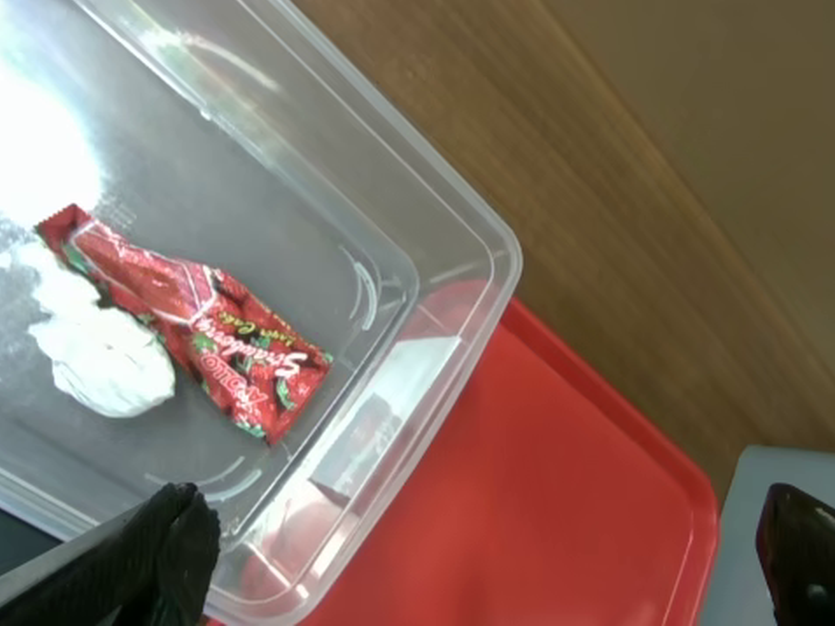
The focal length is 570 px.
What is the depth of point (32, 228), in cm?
22.8
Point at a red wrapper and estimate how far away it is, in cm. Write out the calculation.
Position in the image: (259, 369)
Edge pixels: (65, 210), (302, 406)
Apparent size = sqrt((302 - 65)**2 + (406 - 210)**2) = 308 px
True size ~ 13.4 cm
Depth = focal length * true size / apparent size = 570 * 13.4 / 308 = 24.8 cm
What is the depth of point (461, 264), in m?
0.294
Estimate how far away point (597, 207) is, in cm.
45.0
